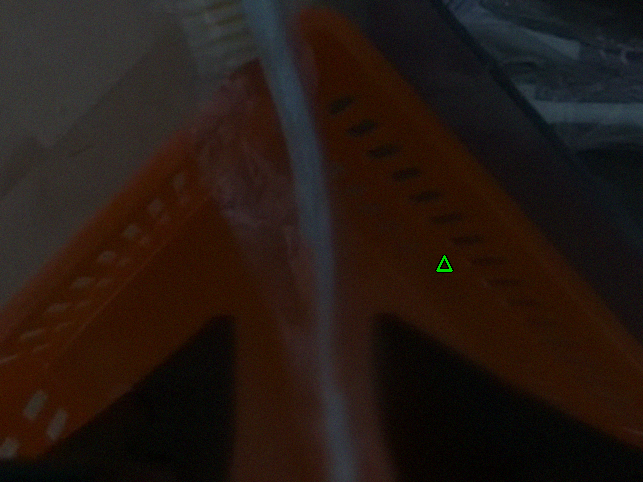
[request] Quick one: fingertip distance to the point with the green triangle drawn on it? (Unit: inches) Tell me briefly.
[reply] Looks like 2.1 inches.
